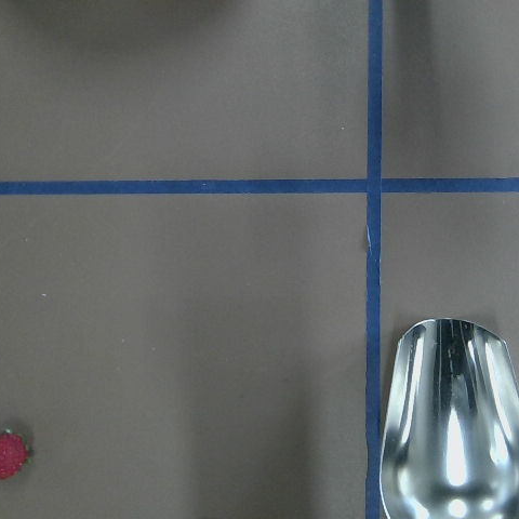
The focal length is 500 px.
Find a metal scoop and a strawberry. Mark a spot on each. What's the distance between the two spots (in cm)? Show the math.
Metal scoop: pixel (453, 434), depth ~ 32.5 cm
Strawberry: pixel (2, 456), depth ~ 34.0 cm
Offset across the image ~ 30.5 cm
Depth offset = 34.0 - 32.5 = 1.5 cm
Total distance = sqrt(offset across the image**2 + depth offset**2) = sqrt(30.5**2 + 1.5**2) = 30.5 cm
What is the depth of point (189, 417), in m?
0.358
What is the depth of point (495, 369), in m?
0.333
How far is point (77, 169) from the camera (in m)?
0.371
